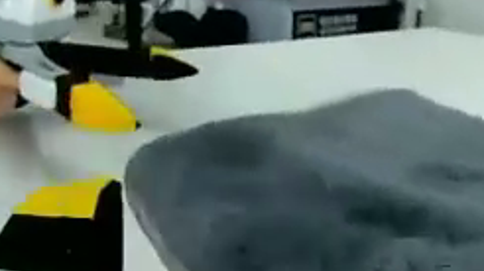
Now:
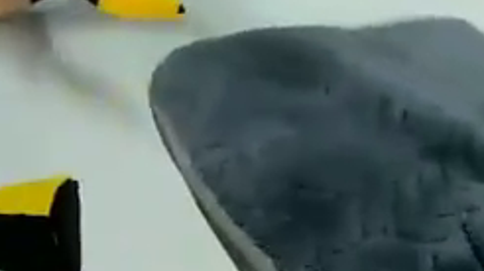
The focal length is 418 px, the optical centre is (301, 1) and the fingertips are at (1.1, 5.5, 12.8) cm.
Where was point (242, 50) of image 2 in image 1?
[199, 142]
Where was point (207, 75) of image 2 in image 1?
[169, 166]
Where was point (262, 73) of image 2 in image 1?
[216, 160]
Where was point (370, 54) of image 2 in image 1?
[310, 135]
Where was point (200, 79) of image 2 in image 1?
[164, 170]
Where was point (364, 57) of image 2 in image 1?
[304, 139]
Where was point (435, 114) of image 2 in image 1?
[362, 184]
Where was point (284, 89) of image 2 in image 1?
[233, 174]
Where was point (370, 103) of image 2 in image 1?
[306, 179]
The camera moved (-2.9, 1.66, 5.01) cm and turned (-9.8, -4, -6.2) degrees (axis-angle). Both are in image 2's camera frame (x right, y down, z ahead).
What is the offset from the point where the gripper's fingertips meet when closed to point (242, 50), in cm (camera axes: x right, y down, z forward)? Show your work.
Same point in image 1: (199, 142)
Lens distortion: too large to triangulate
Depth by eye ≈ 28.7 cm
Right of the camera = (x − centre x) × depth ÷ focal length = (242 − 301) × 28.7 ÷ 418 = -4.1 cm
Down from the camera = (y − centre y) × depth ÷ focal length = (50 − 1) × 28.7 ÷ 418 = 3.4 cm
From the fingertips = (right, down, depth) − fingertips = (-4.1, 3.4, 28.7) − (1.1, 5.5, 12.8) = (-5.2, -2.1, 15.9) cm
If I closed now, would that point be between the fingertips? no
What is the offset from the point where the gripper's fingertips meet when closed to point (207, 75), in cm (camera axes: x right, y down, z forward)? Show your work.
Same point in image 1: (169, 166)
Lens distortion: too large to triangulate
Depth by eye ≈ 24.8 cm
Right of the camera ≈ -5.7 cm
Down from the camera ≈ 4.6 cm
From the fingertips = (right, down, depth) − fingertips = (-5.7, 4.6, 24.8) − (1.1, 5.5, 12.8) = (-6.8, -0.9, 12.0) cm
If I closed now, would that point be between the fingertips? no
